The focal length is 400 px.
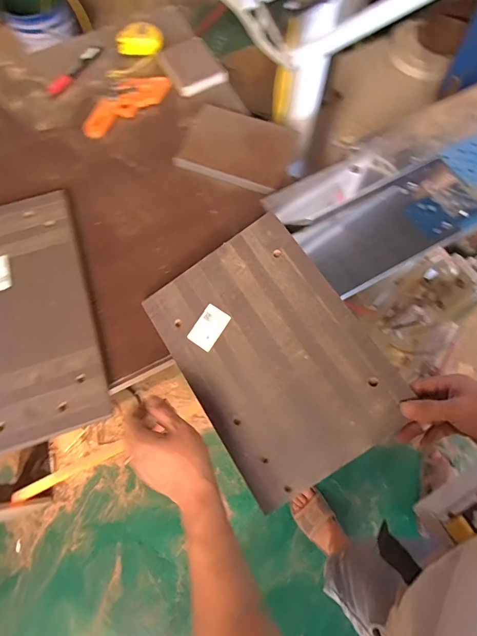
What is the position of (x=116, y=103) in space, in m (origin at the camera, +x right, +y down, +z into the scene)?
(-0.232, -0.409, 0.761)

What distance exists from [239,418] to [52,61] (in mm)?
816

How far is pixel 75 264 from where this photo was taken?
647 mm

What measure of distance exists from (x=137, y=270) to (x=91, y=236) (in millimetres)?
115

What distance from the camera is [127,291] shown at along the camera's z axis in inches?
24.62

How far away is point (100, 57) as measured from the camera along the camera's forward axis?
0.812 m

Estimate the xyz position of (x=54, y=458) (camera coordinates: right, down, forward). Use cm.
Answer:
(-61.8, 47.1, 134.1)

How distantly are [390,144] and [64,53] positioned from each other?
2.247ft

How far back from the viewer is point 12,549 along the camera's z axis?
1.243 meters

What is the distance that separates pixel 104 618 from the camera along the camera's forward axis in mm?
1179

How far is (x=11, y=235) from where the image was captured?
65.6cm

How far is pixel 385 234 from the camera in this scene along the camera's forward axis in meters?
0.671

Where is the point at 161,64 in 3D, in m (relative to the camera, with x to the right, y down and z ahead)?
(-0.152, -0.503, 0.792)

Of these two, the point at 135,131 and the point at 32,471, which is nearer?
the point at 135,131

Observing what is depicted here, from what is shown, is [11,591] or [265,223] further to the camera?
[11,591]

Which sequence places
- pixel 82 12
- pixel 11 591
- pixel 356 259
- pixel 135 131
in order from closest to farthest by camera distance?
pixel 356 259 < pixel 135 131 < pixel 11 591 < pixel 82 12

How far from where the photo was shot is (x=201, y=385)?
22.10 inches

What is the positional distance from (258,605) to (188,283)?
403mm

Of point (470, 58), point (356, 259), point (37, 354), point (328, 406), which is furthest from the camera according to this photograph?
point (470, 58)

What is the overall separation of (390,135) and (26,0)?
2280 millimetres

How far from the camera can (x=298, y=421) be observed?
524 millimetres

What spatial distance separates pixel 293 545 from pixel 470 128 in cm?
118.7

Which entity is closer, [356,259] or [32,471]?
[356,259]
